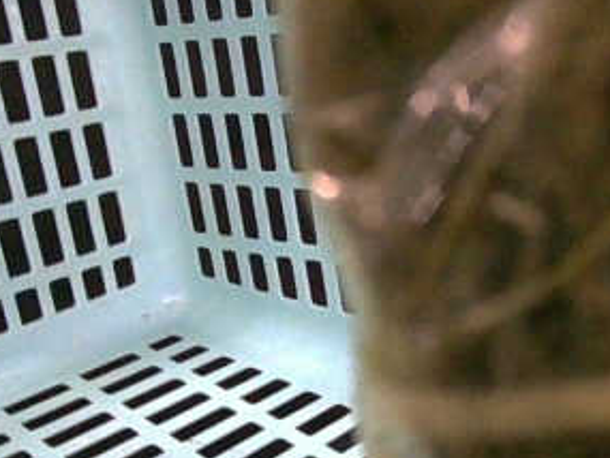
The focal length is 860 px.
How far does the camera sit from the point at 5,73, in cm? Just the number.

32.0

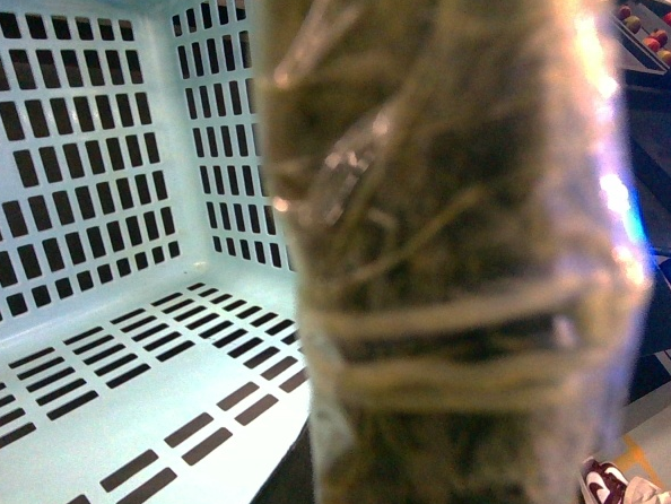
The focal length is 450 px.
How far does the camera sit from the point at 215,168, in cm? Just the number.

33.3

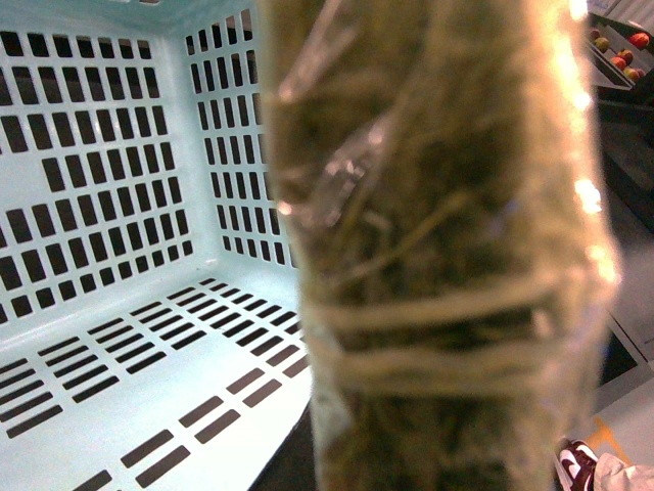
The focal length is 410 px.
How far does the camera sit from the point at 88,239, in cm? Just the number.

29.2

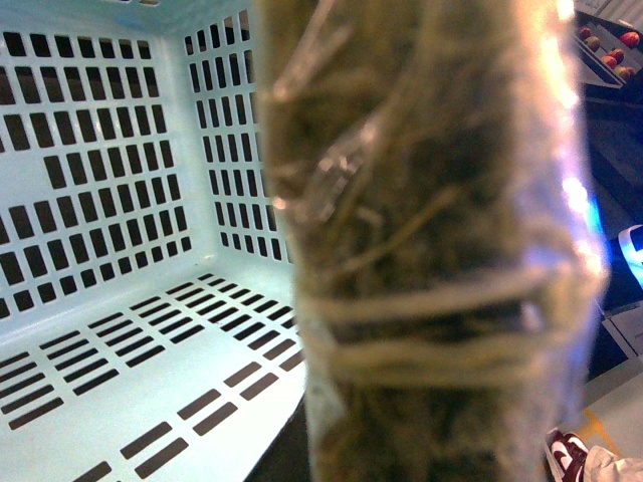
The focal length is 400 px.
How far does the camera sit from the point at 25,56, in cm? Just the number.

24.9

